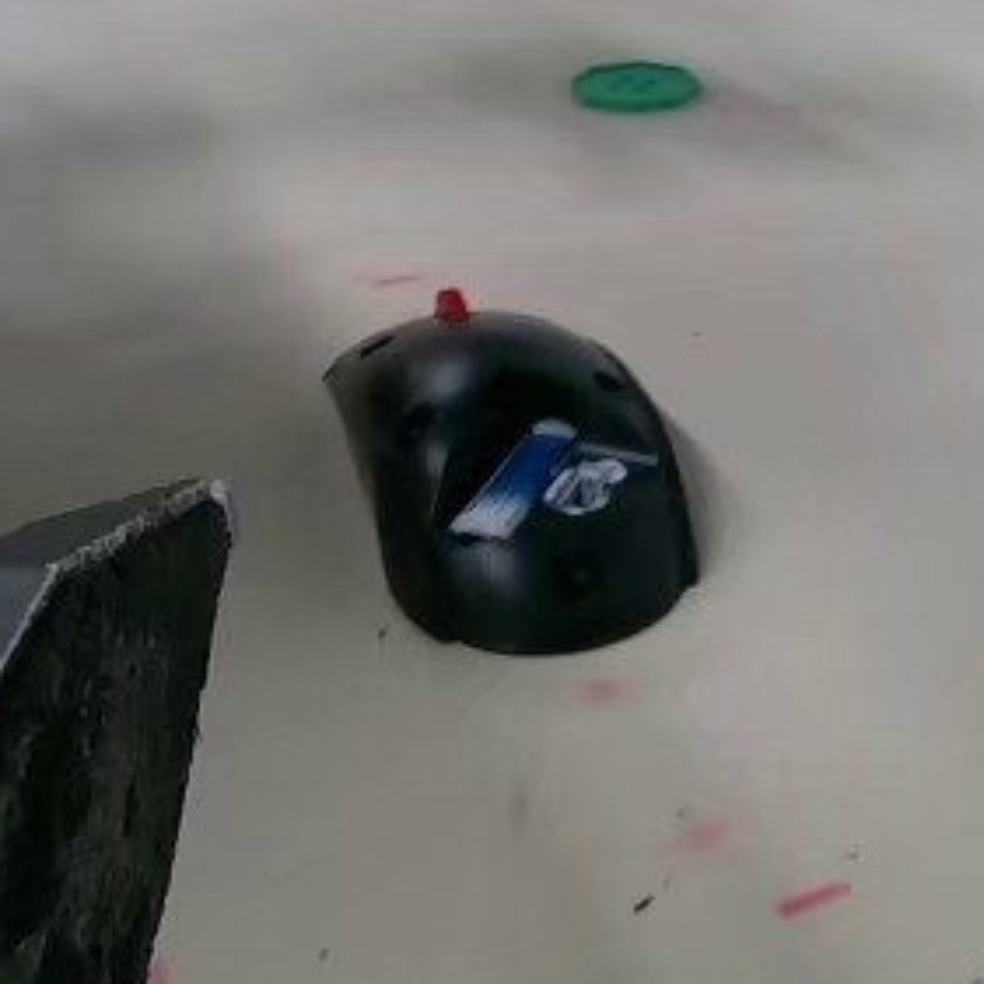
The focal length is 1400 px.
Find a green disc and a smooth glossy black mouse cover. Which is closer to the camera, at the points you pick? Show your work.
Green disc: at (635, 85), depth ≈ 52.5 cm
Smooth glossy black mouse cover: at (513, 446), depth ≈ 25.8 cm
Compare the depths: 25.8 < 52.5
Closer to the camera: smooth glossy black mouse cover
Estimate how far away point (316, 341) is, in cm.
35.4
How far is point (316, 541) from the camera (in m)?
0.282
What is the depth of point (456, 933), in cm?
19.8
